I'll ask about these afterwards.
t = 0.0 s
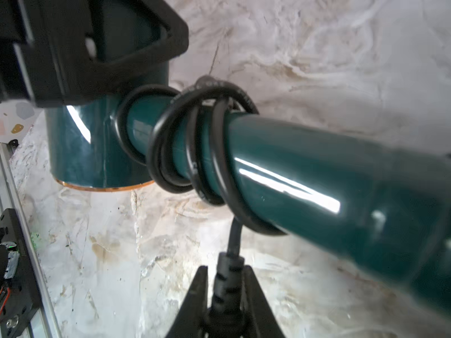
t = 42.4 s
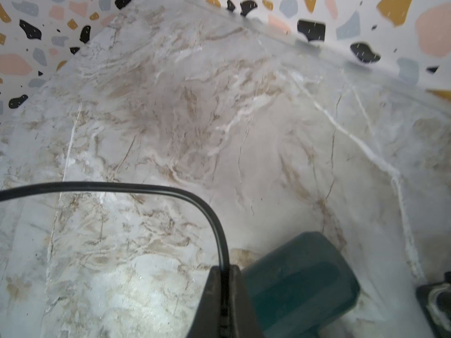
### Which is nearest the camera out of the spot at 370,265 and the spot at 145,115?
The spot at 370,265.

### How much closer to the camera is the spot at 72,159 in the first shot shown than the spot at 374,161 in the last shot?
15.1 cm.

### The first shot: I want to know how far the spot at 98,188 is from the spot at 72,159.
Approximately 2.0 cm.

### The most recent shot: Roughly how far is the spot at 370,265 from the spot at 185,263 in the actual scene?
Approximately 22.7 cm.

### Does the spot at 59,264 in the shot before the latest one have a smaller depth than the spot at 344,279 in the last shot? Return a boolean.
False

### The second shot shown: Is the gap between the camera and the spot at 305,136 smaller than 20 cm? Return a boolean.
False

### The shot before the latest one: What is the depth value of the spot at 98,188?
Approximately 10.8 cm.

